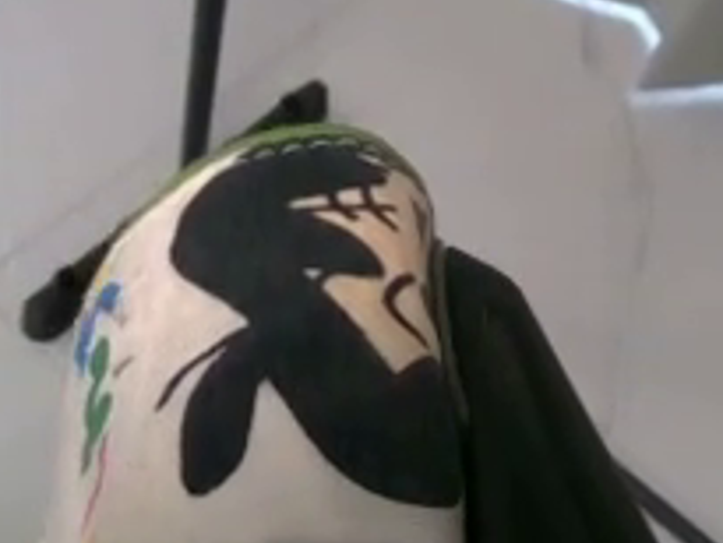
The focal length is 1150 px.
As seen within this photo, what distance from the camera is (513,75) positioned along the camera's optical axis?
133.9 cm

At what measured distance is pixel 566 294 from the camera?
1195 millimetres

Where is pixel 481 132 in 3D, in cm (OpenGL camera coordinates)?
(13.1, 15.4, -128.5)

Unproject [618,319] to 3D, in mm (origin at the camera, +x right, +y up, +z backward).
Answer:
(265, -50, -1193)

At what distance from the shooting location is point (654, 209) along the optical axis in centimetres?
127.8

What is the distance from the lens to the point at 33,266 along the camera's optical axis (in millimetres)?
1078

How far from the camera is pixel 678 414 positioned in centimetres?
114.9

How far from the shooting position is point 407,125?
127.2 centimetres

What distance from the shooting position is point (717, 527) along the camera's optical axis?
109.0cm

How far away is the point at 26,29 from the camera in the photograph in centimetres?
122.5

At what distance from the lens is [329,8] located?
1339mm

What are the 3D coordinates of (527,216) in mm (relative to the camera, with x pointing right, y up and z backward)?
(176, 58, -1238)
